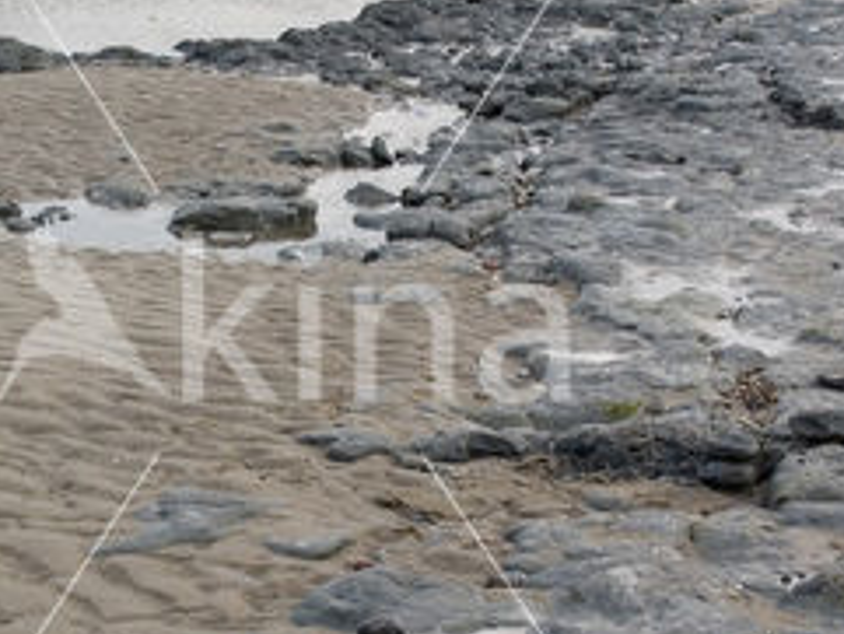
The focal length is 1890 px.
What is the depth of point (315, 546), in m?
6.742
